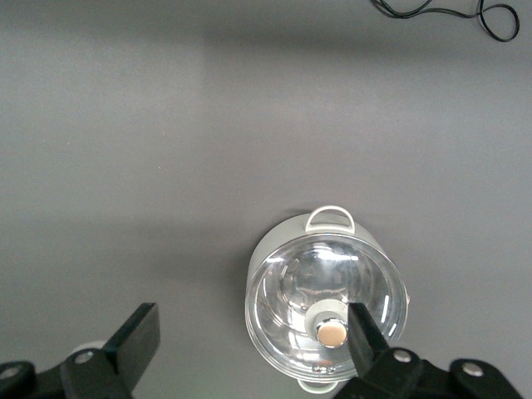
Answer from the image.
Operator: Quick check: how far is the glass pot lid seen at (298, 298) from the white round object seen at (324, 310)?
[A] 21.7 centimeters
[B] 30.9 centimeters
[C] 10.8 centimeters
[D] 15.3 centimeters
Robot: D
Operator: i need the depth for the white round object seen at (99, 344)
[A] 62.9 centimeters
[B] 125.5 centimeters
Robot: A
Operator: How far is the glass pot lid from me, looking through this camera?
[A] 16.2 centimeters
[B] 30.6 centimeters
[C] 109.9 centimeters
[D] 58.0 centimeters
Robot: D
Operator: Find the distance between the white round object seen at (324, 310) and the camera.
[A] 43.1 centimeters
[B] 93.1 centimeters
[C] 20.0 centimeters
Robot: A
